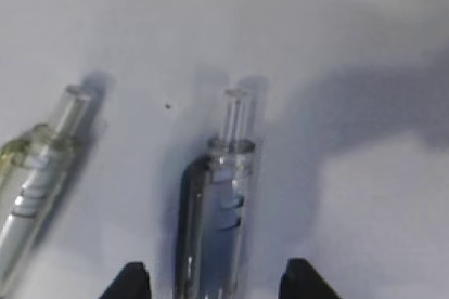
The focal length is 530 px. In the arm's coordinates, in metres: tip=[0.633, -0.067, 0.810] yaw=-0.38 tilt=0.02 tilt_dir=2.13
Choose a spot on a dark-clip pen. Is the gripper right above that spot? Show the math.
Dark-clip pen: at (212, 262)
Where the gripper would land: (210, 270)
Gap right in the image ≈ 0.000 m
Gap up in the image ≈ 0.002 m
Image right, in the arm's axes = (cos(yaw), sin(yaw)) = (cos(-0.38), sin(-0.38)) = (0.929, -0.371)
Image up, in the arm's axes = (-sin(yaw), cos(yaw)) = (0.371, 0.929)
Move = gap right × image right + gap up × image up = 0.000 × (0.929, -0.371) + 0.002 × (0.371, 0.929) = (0.001, 0.002) m
New position = tip + move = (0.633, -0.067) + (0.001, 0.002) = (0.634, -0.065) m
Distance to move = √(0.001² + 0.002²) = 0.002 m
Lined up (within 0.02 m)? 0.002 < 0.02, so yes
